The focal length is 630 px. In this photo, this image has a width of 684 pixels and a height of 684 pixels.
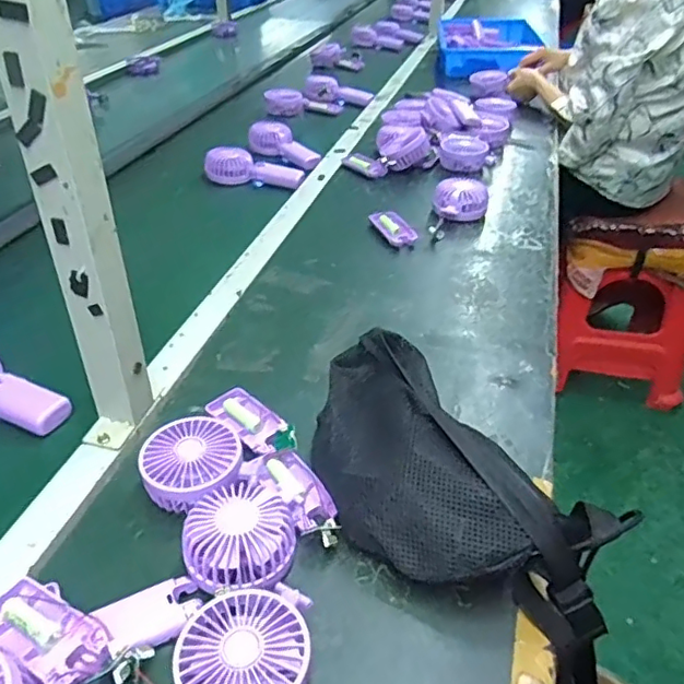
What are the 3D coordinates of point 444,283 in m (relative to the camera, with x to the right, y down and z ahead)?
(0.143, -0.082, 0.882)

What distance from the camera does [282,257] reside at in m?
0.915

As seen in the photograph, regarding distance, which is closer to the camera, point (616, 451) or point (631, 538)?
point (631, 538)

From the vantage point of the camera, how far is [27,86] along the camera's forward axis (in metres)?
0.441

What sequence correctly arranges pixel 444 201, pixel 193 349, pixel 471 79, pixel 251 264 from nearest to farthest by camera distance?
pixel 193 349 < pixel 251 264 < pixel 444 201 < pixel 471 79

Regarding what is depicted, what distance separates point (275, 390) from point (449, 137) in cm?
80.9

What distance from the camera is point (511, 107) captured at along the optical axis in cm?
149.0

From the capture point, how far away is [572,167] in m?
1.491

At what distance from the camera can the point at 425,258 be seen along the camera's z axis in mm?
952

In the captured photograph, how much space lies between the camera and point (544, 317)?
80.1 centimetres

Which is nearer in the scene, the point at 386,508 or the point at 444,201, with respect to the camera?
the point at 386,508

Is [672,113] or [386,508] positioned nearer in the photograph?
[386,508]

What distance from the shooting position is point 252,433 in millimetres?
624

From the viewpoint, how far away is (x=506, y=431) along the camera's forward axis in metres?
0.637

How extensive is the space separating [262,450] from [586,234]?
1.313m

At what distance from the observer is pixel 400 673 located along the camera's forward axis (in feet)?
1.443

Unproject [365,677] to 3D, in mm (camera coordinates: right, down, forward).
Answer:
(16, 234, 437)

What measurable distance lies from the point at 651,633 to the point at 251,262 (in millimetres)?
1096

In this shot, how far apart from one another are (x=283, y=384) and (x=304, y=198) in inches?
19.32

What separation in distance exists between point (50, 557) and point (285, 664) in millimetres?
233

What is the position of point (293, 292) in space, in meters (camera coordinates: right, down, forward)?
(-0.065, -0.067, 0.844)

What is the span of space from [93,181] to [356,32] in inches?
87.25

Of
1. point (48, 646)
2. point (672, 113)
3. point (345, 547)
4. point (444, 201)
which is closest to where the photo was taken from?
point (48, 646)
